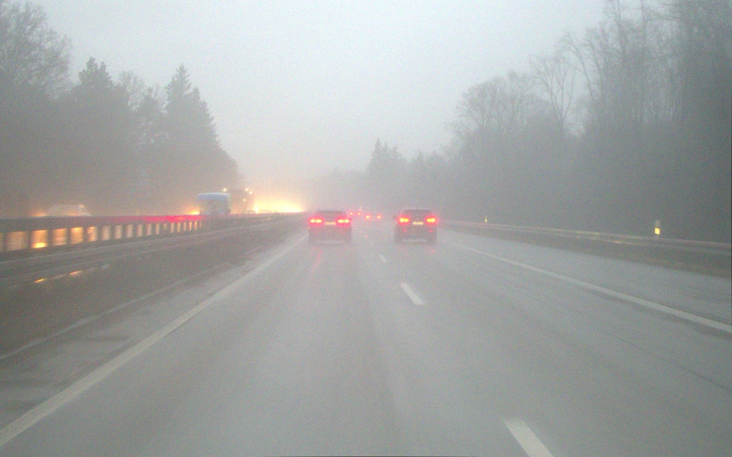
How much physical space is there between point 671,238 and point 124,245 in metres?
20.5

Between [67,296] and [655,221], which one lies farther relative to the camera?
[655,221]

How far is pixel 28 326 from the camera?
14.1m

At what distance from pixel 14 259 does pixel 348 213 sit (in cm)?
3841

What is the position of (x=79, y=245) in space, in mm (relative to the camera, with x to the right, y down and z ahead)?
(-4646, 348, 21323)

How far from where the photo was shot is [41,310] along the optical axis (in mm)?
15735

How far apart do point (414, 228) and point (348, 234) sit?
4706 millimetres

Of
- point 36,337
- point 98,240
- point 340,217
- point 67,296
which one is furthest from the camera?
point 340,217

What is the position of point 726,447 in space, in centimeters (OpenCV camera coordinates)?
(241, 148, 868)

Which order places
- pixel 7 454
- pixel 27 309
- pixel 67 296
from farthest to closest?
pixel 67 296 > pixel 27 309 > pixel 7 454

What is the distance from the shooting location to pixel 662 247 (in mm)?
40135

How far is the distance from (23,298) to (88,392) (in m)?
6.60

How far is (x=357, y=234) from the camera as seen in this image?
55581 millimetres

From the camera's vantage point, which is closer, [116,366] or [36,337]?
[116,366]

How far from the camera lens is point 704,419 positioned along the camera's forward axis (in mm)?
9588

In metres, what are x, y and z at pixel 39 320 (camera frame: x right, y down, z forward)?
(-3.70, 1.09, 14.95)

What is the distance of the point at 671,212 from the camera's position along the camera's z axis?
40203 mm

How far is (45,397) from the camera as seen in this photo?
10209 millimetres

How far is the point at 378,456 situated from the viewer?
26.5 feet

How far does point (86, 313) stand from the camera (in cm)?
1644

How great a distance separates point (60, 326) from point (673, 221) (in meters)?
28.6

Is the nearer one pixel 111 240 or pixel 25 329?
pixel 25 329

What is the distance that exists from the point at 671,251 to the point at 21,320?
28.2 metres
